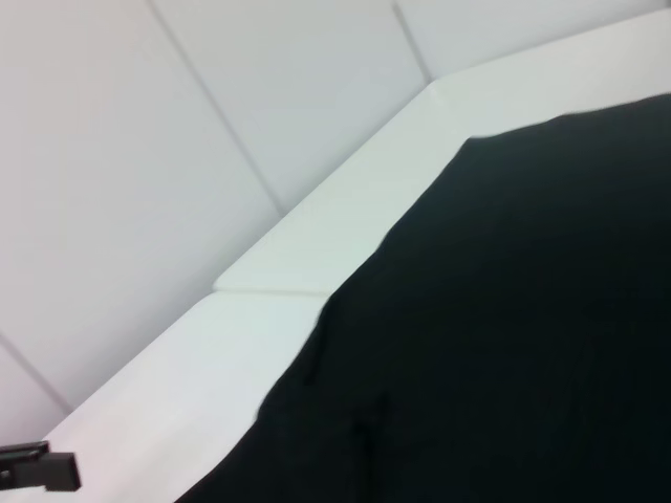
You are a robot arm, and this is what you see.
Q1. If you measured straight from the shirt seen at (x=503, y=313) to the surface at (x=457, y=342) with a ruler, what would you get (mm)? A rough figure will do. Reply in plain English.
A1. In the real scene, the shirt seen at (x=503, y=313) and the surface at (x=457, y=342) are separated by 40 mm, point to point.

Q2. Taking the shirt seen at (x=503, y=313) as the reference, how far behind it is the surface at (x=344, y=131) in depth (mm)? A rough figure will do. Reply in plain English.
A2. The depth of the surface at (x=344, y=131) exceeds that of the shirt seen at (x=503, y=313) by 572 mm.

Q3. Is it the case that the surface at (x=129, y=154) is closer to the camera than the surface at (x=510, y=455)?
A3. nope

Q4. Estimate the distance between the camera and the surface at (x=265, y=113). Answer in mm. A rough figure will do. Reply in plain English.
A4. From where the picture was taken, the surface at (x=265, y=113) is about 946 mm away.

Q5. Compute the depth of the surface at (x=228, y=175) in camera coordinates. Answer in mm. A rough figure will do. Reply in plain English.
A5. Looking through the camera, the surface at (x=228, y=175) is about 911 mm away.

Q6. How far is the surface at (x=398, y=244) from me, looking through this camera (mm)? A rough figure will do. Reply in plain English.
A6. Looking through the camera, the surface at (x=398, y=244) is about 658 mm away.

